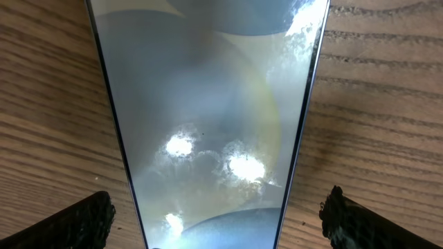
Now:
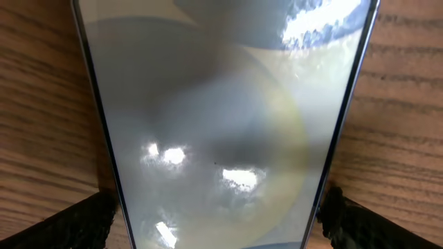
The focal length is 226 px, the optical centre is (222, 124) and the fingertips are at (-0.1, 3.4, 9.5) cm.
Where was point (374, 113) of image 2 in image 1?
[341, 92]
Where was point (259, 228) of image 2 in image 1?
[243, 194]
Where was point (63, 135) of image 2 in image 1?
[78, 110]
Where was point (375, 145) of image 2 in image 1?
[344, 121]
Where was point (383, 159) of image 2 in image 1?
[353, 134]
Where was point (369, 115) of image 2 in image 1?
[337, 94]
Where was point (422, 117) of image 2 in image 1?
[384, 96]
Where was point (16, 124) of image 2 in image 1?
[40, 100]
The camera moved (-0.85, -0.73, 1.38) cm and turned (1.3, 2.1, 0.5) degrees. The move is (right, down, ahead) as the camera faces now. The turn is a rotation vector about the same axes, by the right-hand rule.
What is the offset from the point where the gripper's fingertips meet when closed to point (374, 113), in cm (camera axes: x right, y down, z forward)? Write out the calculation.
Same point in image 1: (341, 92)
Lens distortion: small
With the camera's turn undone = (341, 92) rotated by (-1.3, -2.1, -0.5) degrees = (330, 97)
Disparity in x = 330 − 374 = -44 px
Pixels from centre = 330 − 222 = 108 px
Depth = (focal length × move right − pixels from centre × move ahead) / disparity = (226 × (-0.85) − 108 × 1.38) / (-44) = (-192.1 − 149.04) / (-44) = -341.14 / (-44) = 7.8 cm
Right of the camera = (x − centre x) × depth / focal length = (374 − 222) × 7.8 / 226 = 5.2 cm
Down from the camera = (y − centre y) × depth / focal length = (113 − 124) × 7.8 / 226 = -0.4 cm
Offset = (right, down, depth) − fingertips = (5.2, -0.4, 7.8) − (-0.1, 3.4, 9.5) = (5.3, -3.8, -1.7) cm
Would closing now pinch that exact spot? no
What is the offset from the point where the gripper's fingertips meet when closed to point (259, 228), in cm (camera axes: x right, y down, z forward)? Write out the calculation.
Same point in image 1: (243, 194)
Lens distortion: small
With the camera's turn undone = (243, 194) rotated by (-1.3, -2.1, -0.5) degrees = (235, 199)
Disparity in y = 199 − 228 = -29 px
Pixels from centre = 199 − 124 = 75 px
Depth = (focal length × move down − pixels from centre × move ahead) / disparity = (226 × (-0.73) − 75 × 1.38) / (-29) = (-164.98 − 103.5) / (-29) = -268.48 / (-29) = 9.3 cm
Right of the camera = (x − centre x) × depth / focal length = (259 − 222) × 9.3 / 226 = 1.5 cm
Down from the camera = (y − centre y) × depth / focal length = (228 − 124) × 9.3 / 226 = 4.3 cm
Offset = (right, down, depth) − fingertips = (1.5, 4.3, 9.3) − (-0.1, 3.4, 9.5) = (1.6, 0.9, -0.2) cm
Would closing now pinch that exact spot? yes
